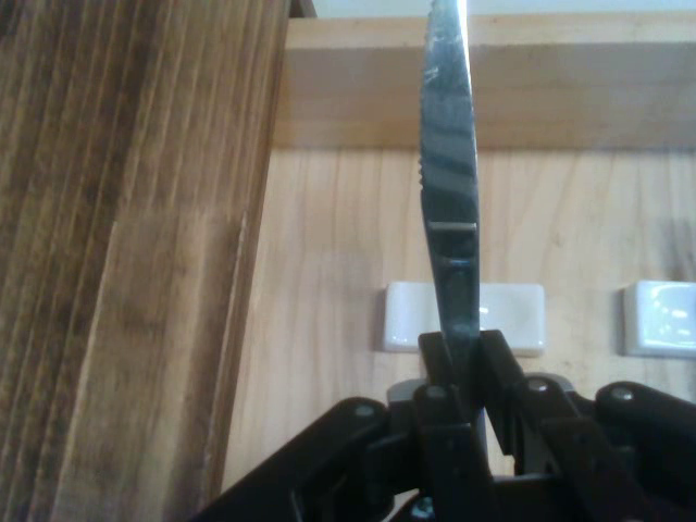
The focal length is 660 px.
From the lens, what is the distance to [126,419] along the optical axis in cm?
21.6

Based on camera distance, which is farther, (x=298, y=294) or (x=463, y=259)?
(x=298, y=294)

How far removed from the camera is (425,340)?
181 millimetres

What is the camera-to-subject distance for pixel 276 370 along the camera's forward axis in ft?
1.049

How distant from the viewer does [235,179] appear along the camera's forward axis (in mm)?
238

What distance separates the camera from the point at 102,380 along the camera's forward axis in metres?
0.221

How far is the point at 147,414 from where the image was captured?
0.215m

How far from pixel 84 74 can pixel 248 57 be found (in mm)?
67

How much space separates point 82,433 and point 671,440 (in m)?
0.175

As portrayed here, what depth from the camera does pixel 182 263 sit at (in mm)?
231

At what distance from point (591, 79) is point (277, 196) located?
0.162 meters

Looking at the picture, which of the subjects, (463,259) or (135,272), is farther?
(135,272)

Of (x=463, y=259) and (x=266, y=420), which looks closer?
(x=463, y=259)

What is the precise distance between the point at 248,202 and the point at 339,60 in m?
0.088

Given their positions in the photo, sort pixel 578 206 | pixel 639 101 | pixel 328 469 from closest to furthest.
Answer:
pixel 328 469 < pixel 639 101 < pixel 578 206

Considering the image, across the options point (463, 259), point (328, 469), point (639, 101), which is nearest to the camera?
point (328, 469)

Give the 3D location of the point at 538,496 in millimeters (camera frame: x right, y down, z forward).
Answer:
(30, 38, 105)

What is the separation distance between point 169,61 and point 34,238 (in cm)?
8.5

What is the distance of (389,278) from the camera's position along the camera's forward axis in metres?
0.327

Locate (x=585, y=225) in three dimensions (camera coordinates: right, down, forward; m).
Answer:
(0.116, -0.017, 0.324)

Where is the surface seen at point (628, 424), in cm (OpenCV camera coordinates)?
(5.6, 3.3, 13.3)

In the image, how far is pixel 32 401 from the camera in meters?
0.223

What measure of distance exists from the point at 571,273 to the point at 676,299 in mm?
47
